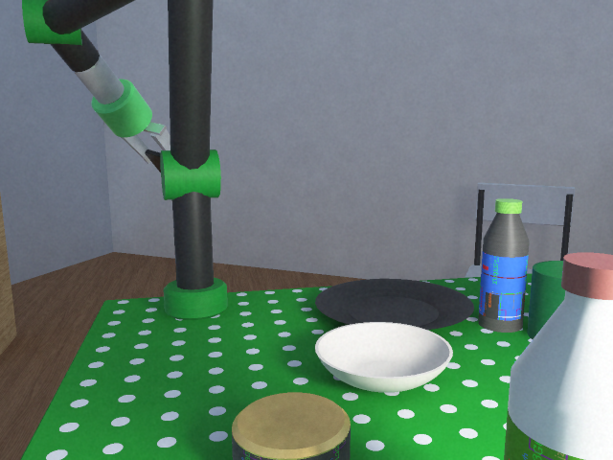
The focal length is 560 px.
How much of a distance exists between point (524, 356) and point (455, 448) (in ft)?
0.660

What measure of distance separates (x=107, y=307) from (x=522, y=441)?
61.8 centimetres

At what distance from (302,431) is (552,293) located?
1.121ft

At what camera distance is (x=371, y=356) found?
1.899ft

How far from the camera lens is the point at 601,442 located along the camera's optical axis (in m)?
0.221

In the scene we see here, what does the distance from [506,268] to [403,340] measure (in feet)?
0.500

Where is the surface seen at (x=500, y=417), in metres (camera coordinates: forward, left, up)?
(0.467, -0.164, -0.158)

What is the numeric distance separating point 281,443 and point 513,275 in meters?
0.371

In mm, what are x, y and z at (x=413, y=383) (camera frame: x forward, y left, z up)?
(484, -93, -133)

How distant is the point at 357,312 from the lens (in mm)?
707

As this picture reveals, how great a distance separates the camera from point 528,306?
73.5 cm

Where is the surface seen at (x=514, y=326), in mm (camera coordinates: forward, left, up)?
(647, -244, -113)

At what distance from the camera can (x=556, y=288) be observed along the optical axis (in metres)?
0.587

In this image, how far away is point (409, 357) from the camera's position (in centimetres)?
56.9

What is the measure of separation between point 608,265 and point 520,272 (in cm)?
42.2

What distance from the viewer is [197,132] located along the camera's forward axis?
25.56 inches

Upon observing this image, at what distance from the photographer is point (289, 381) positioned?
21.19 inches

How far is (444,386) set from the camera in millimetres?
522
